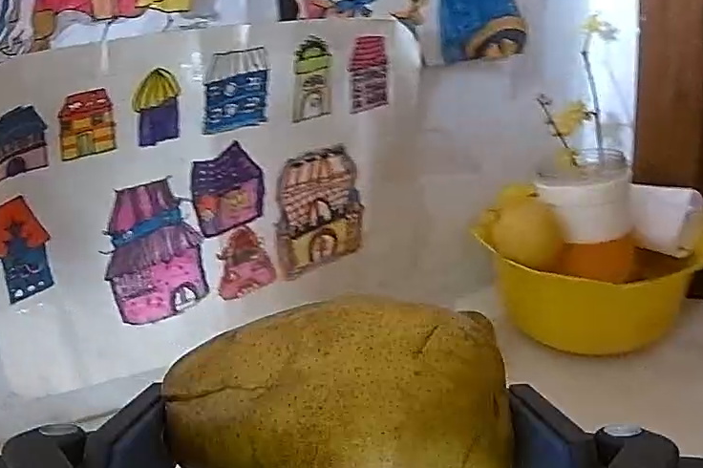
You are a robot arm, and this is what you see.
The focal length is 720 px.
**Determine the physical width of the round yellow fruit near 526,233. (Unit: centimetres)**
Something like 6cm.

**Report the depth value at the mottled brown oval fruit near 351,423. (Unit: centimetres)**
The mottled brown oval fruit near 351,423 sits about 11cm away.

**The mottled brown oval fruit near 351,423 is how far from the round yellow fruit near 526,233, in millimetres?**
I get 462mm.

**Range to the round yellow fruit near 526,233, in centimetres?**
It's about 55cm away.

